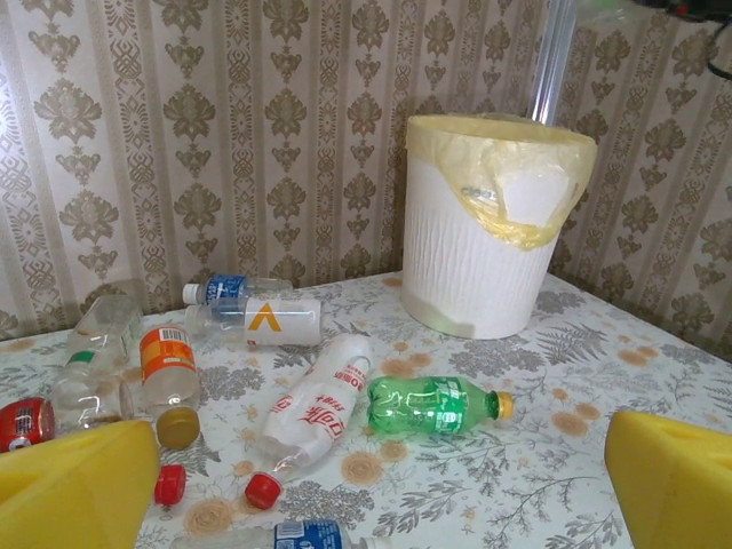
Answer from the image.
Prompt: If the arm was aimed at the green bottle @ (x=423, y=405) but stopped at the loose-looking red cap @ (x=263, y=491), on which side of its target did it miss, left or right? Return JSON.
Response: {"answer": "left"}

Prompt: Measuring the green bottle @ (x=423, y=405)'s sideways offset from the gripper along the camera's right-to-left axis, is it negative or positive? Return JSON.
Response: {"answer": "negative"}

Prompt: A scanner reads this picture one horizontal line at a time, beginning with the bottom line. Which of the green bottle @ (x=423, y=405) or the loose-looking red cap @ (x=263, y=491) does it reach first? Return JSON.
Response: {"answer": "the loose-looking red cap"}

